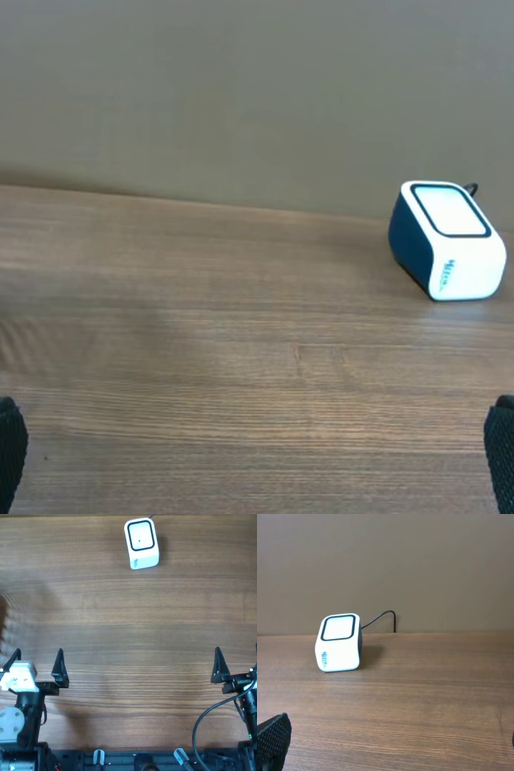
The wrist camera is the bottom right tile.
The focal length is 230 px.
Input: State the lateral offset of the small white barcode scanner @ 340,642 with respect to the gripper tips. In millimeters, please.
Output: left by 128
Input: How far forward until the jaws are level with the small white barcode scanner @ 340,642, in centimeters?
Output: 35.5
